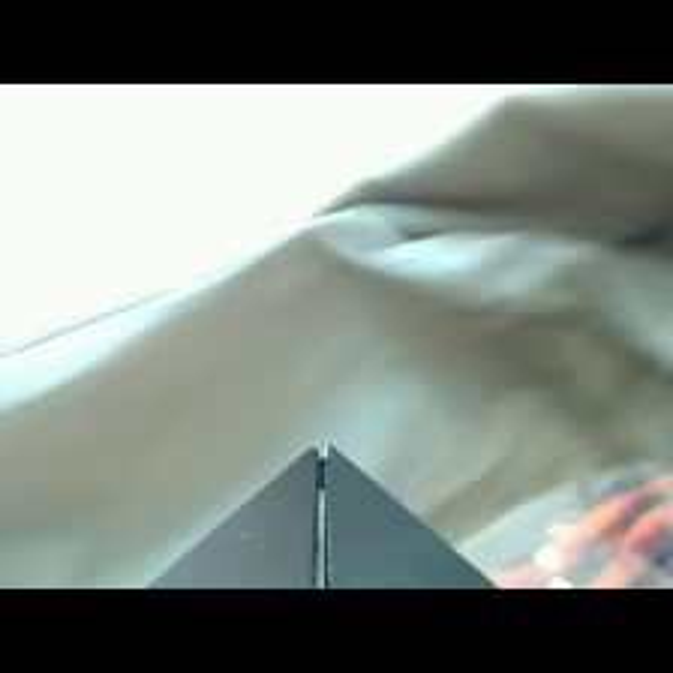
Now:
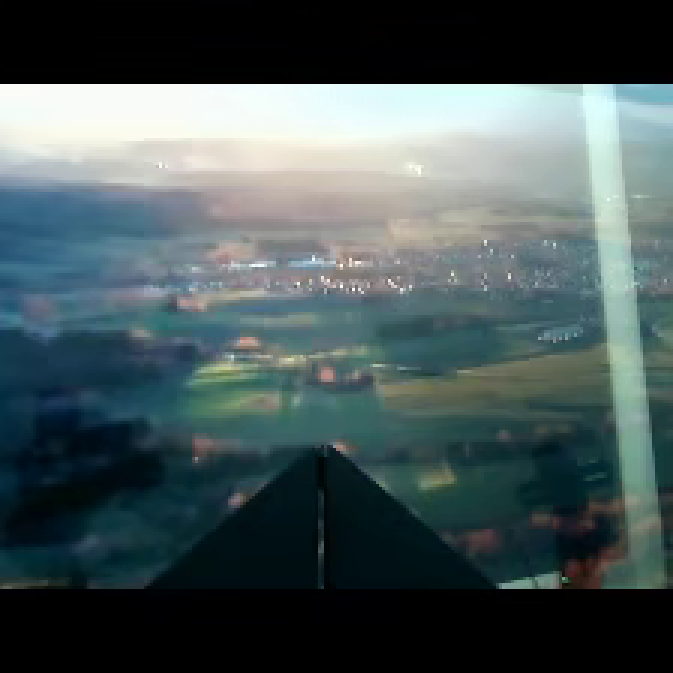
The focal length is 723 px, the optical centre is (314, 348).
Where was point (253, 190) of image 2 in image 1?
out of view
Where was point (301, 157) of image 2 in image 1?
out of view
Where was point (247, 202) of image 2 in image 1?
out of view
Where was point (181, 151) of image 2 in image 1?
out of view
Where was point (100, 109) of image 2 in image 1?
out of view
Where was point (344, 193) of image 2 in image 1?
out of view
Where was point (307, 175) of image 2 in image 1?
out of view
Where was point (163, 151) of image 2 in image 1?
out of view
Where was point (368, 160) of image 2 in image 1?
out of view
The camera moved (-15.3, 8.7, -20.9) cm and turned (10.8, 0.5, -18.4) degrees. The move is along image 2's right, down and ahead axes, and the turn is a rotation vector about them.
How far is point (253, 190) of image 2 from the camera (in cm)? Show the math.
In image 1: out of view, so can't triangulate
Depth ≈ 45.2 cm
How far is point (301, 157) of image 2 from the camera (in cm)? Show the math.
In image 1: out of view, so can't triangulate
Depth ≈ 46.4 cm
